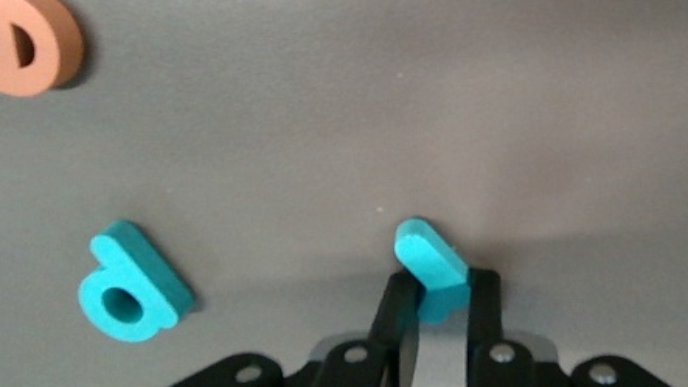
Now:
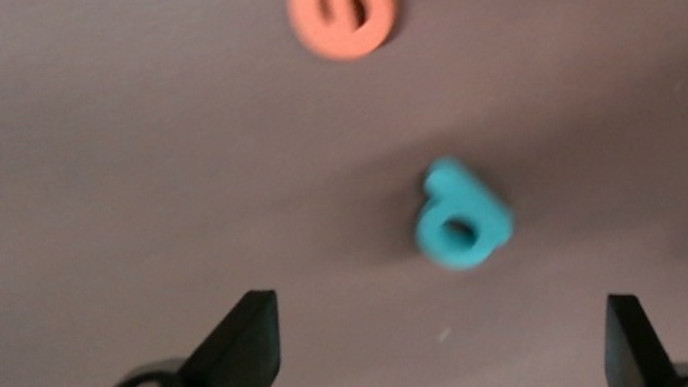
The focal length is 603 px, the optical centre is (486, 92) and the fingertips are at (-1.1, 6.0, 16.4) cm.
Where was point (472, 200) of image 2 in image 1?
[137, 274]
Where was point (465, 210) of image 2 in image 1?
[128, 283]
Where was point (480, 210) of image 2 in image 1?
[145, 287]
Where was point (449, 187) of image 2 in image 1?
[112, 255]
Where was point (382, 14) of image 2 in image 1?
[52, 58]
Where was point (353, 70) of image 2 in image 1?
[14, 109]
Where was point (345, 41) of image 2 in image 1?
[6, 75]
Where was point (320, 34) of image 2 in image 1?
out of view
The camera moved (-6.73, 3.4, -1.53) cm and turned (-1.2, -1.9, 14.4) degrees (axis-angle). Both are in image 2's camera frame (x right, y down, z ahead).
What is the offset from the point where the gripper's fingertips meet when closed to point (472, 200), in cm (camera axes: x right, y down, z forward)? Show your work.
Same point in image 1: (137, 274)
Lens distortion: small
With the camera's turn undone = (137, 274) rotated by (1.2, 1.9, -14.4) degrees = (218, 334)
Disparity in x = 218 - 472 = -254 px
Pixels from centre = 218 - 486 = -268 px
Depth = (focal length · move right - pixels from centre · move ahead) / disparity = (603 · (-6.73) - (-268) · (-1.53)) / (-254) = (-4058.19 - 410.04) / (-254) = -4468.23 / (-254) = 17.6 cm
Right of the camera = (x - centre x) · depth / focal length = (472 - 486) · 17.6 / 603 = -0.4 cm
Down from the camera = (y - centre y) · depth / focal length = (200 - 92) · 17.6 / 603 = 3.2 cm
From the fingertips = (right, down, depth) - fingertips = (-0.4, 3.2, 17.6) - (-1.1, 6.0, 16.4) = (0.7, -2.8, 1.2) cm
Between the fingers? no
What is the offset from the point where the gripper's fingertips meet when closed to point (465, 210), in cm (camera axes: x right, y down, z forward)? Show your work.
Same point in image 1: (128, 283)
Lens distortion: small
With the camera's turn undone = (128, 283) rotated by (1.2, 1.9, -14.4) degrees = (212, 344)
Disparity in x = 212 - 465 = -253 px
Pixels from centre = 212 - 486 = -274 px
Depth = (focal length · move right - pixels from centre · move ahead) / disparity = (603 · (-6.73) - (-274) · (-1.53)) / (-253) = (-4058.19 - 419.22) / (-253) = -4477.41 / (-253) = 17.7 cm
Right of the camera = (x - centre x) · depth / focal length = (465 - 486) · 17.7 / 603 = -0.6 cm
Down from the camera = (y - centre y) · depth / focal length = (210 - 92) · 17.7 / 603 = 3.5 cm
From the fingertips = (right, down, depth) - fingertips = (-0.6, 3.5, 17.7) - (-1.1, 6.0, 16.4) = (0.5, -2.5, 1.3) cm
Between the fingers? no
